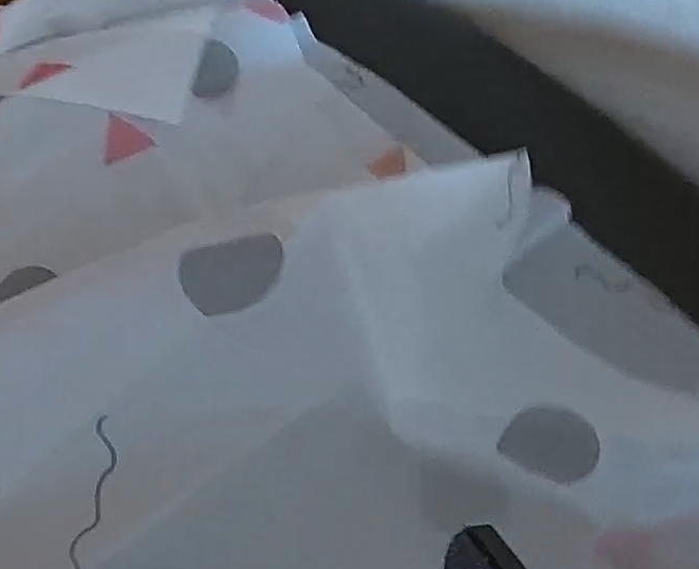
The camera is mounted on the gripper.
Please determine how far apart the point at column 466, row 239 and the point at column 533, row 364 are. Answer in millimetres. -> Approx. 53 millimetres
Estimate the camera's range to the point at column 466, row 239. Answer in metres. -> Approx. 0.204 metres
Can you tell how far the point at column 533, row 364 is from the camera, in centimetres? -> Approx. 22.3 centimetres
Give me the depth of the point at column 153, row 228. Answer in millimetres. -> Approx. 257 millimetres
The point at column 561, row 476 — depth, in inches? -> Approx. 7.2 inches
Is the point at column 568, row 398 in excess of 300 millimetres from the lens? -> No
